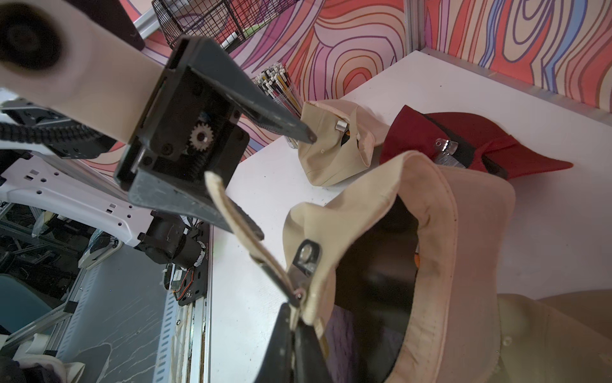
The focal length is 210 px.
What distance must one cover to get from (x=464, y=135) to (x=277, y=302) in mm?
415

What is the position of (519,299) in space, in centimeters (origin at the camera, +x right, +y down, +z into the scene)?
(22.1, 9.9, 21.1)

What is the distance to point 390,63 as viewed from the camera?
25.94 inches

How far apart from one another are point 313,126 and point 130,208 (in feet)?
1.290

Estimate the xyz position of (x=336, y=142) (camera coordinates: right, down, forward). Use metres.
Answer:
(0.092, -0.102, 0.484)

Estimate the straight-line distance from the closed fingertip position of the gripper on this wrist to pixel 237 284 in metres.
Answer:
0.384

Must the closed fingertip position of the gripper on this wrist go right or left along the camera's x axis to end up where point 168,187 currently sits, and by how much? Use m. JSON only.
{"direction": "left", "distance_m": 0.074}

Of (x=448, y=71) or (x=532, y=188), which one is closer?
(x=532, y=188)

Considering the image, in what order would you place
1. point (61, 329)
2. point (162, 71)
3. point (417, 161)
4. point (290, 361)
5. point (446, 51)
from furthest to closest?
1. point (61, 329)
2. point (446, 51)
3. point (162, 71)
4. point (417, 161)
5. point (290, 361)

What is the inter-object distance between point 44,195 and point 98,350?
1.300ft

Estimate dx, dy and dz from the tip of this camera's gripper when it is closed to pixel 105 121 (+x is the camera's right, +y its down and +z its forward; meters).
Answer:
(-0.107, -0.087, 0.024)

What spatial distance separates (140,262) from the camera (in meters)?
0.622

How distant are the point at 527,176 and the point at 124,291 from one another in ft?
2.949

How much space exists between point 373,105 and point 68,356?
38.33 inches

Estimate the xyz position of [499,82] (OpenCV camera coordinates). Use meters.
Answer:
(0.420, -0.207, 0.438)

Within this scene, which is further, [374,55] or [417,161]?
[374,55]

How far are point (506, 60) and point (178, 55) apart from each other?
612mm

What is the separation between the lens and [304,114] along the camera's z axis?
477 mm

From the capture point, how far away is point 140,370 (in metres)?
0.422

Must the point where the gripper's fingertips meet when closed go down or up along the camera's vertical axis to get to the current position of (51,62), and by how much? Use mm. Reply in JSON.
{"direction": "up", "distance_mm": 100}

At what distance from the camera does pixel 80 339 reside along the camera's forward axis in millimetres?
551

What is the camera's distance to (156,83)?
0.134 meters

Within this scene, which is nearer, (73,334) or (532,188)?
(532,188)

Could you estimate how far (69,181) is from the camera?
1.123 feet

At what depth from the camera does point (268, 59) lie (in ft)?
1.917

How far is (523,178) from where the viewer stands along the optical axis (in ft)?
1.063

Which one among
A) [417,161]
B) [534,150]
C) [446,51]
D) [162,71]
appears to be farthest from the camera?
[446,51]
